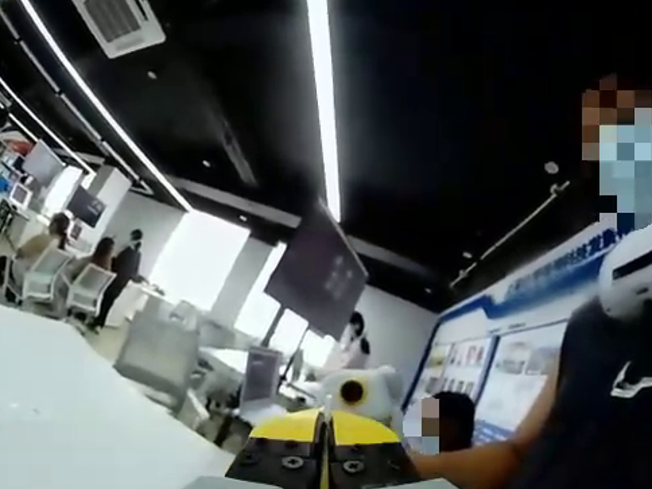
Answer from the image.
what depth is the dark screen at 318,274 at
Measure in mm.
approx. 999 mm

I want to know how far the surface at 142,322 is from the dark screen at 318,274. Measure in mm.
approx. 1116 mm

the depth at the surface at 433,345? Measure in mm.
approx. 3865 mm

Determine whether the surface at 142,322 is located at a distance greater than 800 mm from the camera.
yes

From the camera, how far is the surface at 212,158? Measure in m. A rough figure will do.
approx. 3.79 m

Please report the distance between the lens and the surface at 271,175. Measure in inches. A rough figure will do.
approx. 149 in

